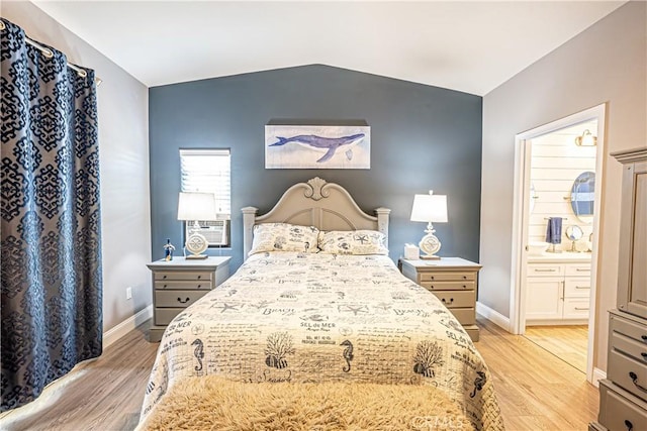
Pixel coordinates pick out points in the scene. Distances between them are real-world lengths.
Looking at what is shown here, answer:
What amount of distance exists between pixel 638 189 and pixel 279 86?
3.30 m

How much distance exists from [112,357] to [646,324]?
3526 mm

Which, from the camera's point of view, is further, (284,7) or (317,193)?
(317,193)

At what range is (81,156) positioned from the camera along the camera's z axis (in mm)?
2469

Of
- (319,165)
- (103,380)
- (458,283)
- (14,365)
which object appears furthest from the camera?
(319,165)

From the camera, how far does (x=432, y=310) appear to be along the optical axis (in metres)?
1.65

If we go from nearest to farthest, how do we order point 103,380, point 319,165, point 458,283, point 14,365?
point 14,365, point 103,380, point 458,283, point 319,165

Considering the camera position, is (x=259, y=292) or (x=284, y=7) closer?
(x=259, y=292)

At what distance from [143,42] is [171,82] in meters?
0.84

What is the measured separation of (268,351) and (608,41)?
9.75 ft

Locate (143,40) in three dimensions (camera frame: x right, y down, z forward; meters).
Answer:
(-1.55, -1.50, 2.76)

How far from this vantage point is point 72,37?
2553 mm

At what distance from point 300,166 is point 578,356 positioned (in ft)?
10.4

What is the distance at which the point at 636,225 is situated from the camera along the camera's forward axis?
1.54 m

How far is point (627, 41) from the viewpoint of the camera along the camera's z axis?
2.10 metres

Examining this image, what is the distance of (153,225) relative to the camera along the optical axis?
3.73 m

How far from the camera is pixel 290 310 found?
1.66m

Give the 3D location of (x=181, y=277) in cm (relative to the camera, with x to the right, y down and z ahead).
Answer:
(-134, 58, 304)

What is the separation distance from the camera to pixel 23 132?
1.89m

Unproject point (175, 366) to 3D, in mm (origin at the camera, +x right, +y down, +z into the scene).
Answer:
(-671, 687, 1458)

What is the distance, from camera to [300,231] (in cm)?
342

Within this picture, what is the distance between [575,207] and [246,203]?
3.80 meters

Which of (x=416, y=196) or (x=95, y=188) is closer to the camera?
(x=95, y=188)
